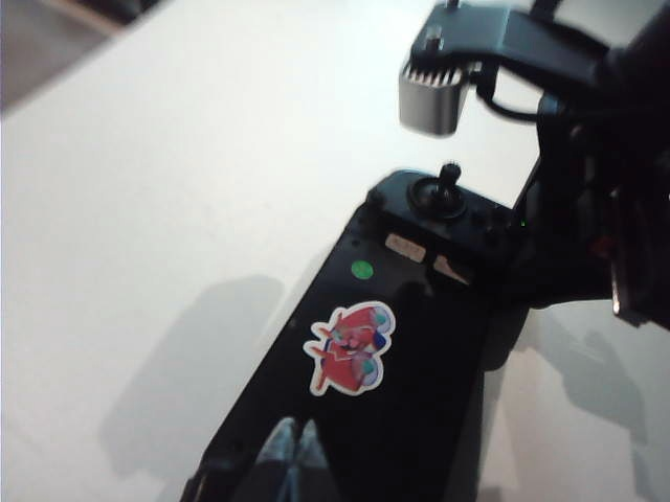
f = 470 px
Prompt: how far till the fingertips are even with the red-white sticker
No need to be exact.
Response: Looking down the gripper's axis, the fingertips are behind the red-white sticker by 3 inches.

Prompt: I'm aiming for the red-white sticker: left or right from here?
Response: To center on the red-white sticker, the arm must translate right.

